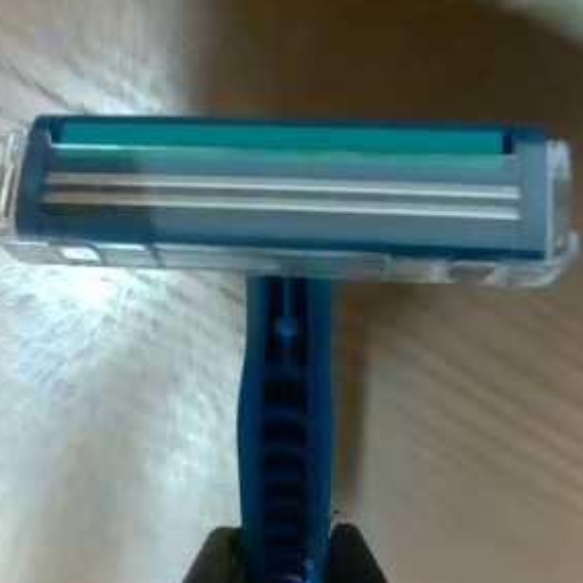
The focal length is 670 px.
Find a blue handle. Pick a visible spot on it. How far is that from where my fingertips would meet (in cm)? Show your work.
Where the fingertips would meet: pixel (262, 561), depth: about 9.5 cm
Blue handle: pixel (286, 403), depth: about 7.6 cm
Ahead = object depth - fingertip depth = 7.6 - 9.5 = -1.9 cm
Right of the fingertips: about 0.3 cm
Down from the fingertips: about -2.5 cm
Distance = sqrt(ahead^2 + right^2 + down^2) = sqrt((-1.9)^2 + 0.3^2 + (-2.5)^2) = 3.2 cm
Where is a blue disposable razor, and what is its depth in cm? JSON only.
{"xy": [302, 204], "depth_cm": 6.4}
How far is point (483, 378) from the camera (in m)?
0.117
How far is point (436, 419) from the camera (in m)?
0.122
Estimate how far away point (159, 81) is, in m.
0.093
